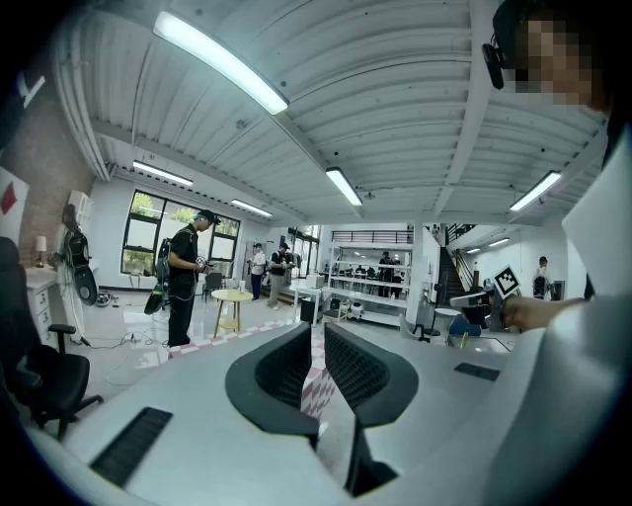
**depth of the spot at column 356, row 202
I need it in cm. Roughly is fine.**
300 cm from the camera.

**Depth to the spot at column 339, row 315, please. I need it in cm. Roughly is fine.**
Roughly 276 cm.

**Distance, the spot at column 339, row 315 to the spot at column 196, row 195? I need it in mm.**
Looks like 5422 mm.

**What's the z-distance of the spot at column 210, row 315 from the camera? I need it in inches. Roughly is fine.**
It's roughly 109 in from the lens.

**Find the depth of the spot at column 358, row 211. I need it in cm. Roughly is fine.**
418 cm.

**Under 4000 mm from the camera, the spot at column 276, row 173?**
yes

